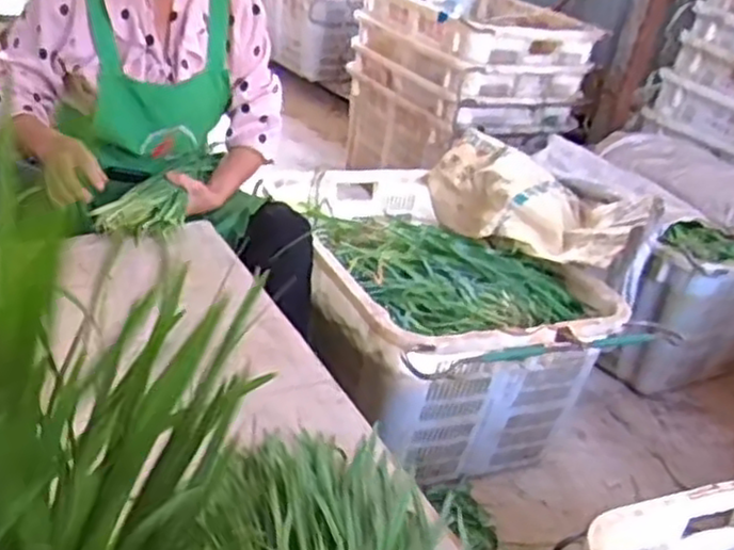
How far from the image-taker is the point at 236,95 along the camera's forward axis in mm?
1381

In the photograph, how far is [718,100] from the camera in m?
1.956

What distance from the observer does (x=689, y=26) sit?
2.059 meters

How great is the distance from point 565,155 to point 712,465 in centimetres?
74.2

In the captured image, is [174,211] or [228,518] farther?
[174,211]

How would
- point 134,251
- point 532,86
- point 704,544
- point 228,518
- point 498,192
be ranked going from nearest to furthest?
point 228,518
point 704,544
point 134,251
point 498,192
point 532,86

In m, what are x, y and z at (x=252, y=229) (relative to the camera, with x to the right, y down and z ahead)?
(-0.198, -0.071, 1.294)

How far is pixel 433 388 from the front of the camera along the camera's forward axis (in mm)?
1184

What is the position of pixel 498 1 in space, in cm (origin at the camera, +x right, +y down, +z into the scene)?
(36.8, -77.2, 237.9)

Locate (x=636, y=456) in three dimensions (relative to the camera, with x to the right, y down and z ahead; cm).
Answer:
(52.2, 36.3, 149.8)

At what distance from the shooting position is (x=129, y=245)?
1.119 m

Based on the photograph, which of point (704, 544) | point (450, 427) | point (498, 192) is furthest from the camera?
point (498, 192)

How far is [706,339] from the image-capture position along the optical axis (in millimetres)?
1612

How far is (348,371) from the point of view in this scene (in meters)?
1.332

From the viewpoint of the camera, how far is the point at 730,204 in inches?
65.44

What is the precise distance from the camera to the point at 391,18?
222.2cm

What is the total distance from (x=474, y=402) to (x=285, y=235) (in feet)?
1.390

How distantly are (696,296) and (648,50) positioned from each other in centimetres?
80.0

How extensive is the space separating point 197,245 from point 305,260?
229mm

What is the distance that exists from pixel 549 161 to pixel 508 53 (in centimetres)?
34.1

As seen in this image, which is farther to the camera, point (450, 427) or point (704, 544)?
point (450, 427)

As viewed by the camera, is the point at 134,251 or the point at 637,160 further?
the point at 637,160

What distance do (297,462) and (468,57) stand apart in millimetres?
1474
